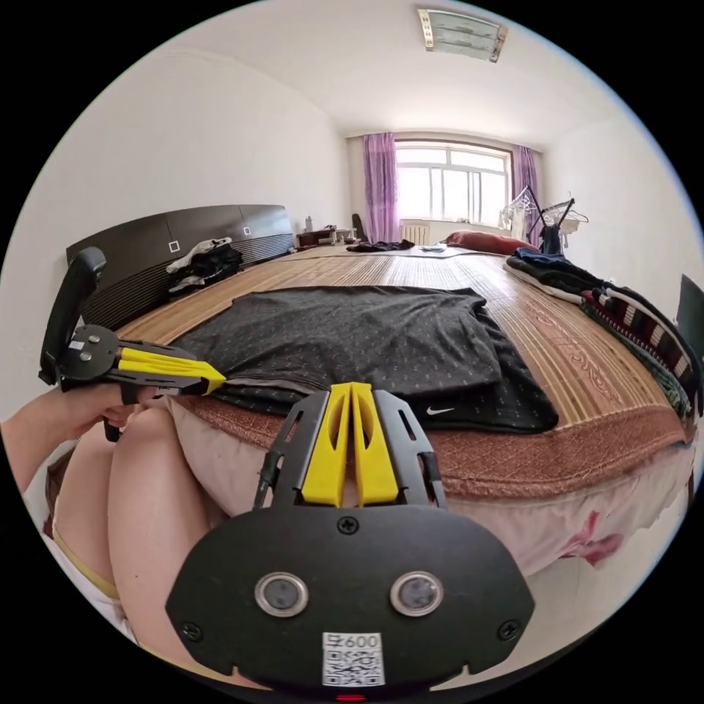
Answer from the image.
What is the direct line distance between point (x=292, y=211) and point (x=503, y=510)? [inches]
117.5 inches

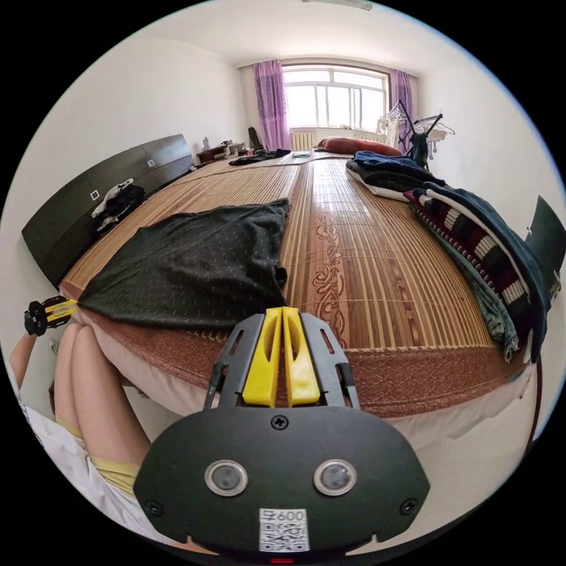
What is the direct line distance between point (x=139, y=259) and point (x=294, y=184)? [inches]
24.9 inches

